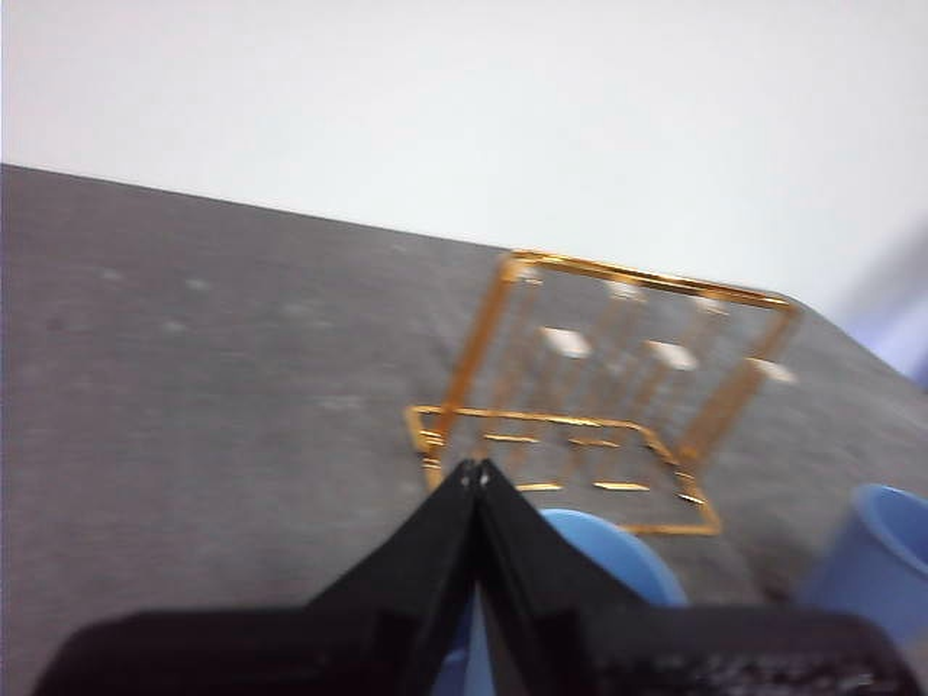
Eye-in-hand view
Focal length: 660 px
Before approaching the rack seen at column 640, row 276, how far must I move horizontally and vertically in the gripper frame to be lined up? 4.0 in right / 1.1 in down
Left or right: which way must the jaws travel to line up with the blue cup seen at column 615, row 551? Right
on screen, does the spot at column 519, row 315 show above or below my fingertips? Above
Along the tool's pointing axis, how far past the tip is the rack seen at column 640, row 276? Approximately 11.1 in
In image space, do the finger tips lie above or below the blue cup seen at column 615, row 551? Above
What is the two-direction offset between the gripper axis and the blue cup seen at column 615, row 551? 2.5 in right / 4.7 in down
